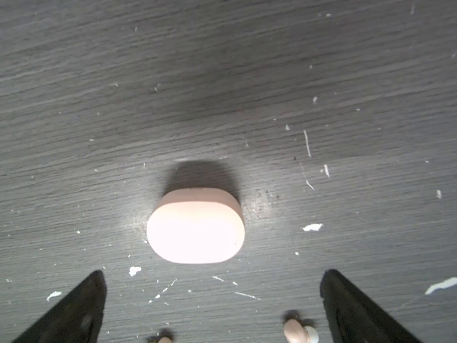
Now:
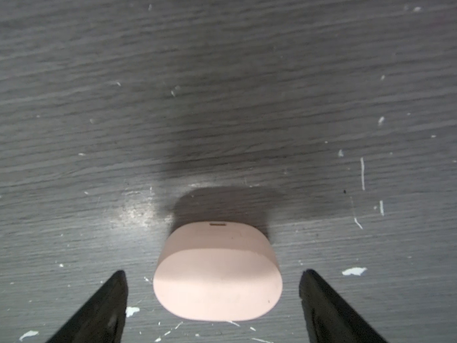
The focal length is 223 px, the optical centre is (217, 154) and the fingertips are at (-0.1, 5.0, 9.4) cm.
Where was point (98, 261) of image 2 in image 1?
[107, 227]
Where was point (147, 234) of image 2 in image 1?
[143, 203]
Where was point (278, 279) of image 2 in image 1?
[242, 226]
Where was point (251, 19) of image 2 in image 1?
[208, 31]
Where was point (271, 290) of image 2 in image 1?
[237, 235]
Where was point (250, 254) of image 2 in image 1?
[217, 204]
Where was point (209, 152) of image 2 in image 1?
[186, 132]
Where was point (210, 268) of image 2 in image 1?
[187, 217]
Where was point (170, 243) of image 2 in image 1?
[158, 204]
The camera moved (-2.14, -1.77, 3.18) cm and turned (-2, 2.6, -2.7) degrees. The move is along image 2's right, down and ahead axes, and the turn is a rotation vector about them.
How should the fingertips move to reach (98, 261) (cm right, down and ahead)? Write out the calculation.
Match in image 1: (107, 227)
Lens distortion: small
Without the rotation = (107, 227) rotated by (2, -2.6, 2.7) degrees = (92, 215)
Shift in y = 215 - 261 = -46 px
Pixels from centre = 215 - 154 = 61 px
Depth = (focal length × move down - pixels from centre × move ahead) / shift = (223 × (-1.77) - 61 × 3.18) / (-46) = (-394.71 - 193.98) / (-46) = -588.69 / (-46) = 12.8 cm
Right of the camera ≈ -6.9 cm
Down from the camera ≈ 5.8 cm
From the fingertips = (right, down, depth) - fingertips = (-6.9, 5.8, 12.8) - (-0.1, 5.0, 9.4) = (-6.8, 0.8, 3.4) cm
Between the fingers? no
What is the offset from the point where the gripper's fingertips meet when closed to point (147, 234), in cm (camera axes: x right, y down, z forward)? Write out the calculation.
Match in image 1: (143, 203)
Lens distortion: small
Without the rotation = (143, 203) rotated by (2, -2.6, 2.7) degrees = (130, 192)
Shift in y = 192 - 234 = -42 px
Pixels from centre = 192 - 154 = 38 px
Depth = (focal length × move down - pixels from centre × move ahead) / shift = (223 × (-1.77) - 38 × 3.18) / (-42) = (-394.71 - 120.84) / (-42) = -515.55 / (-42) = 12.3 cm
Right of the camera ≈ -3.9 cm
Down from the camera ≈ 4.2 cm
From the fingertips = (right, down, depth) - fingertips = (-3.9, 4.2, 12.3) - (-0.1, 5.0, 9.4) = (-3.8, -0.8, 2.9) cm
Between the fingers? no
